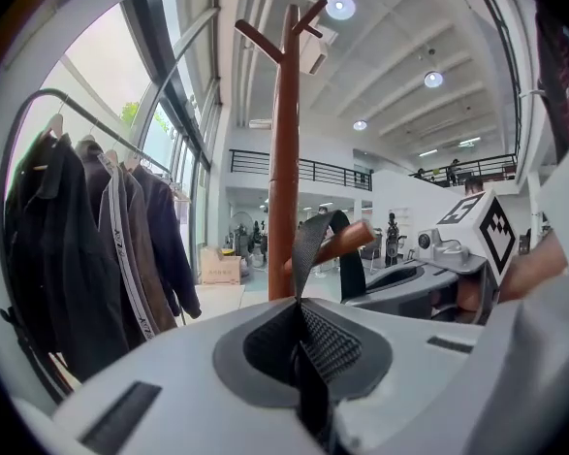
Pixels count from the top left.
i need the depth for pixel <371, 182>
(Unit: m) The depth is 5.730 meters.
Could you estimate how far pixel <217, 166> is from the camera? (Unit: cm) Roughly 339.0 centimeters.
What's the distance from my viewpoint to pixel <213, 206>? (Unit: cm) 339.0 centimeters, roughly.
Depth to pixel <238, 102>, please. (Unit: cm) 352.4 centimeters.
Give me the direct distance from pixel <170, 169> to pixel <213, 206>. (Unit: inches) Around 76.3 inches.
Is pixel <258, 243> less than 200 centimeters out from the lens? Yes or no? no
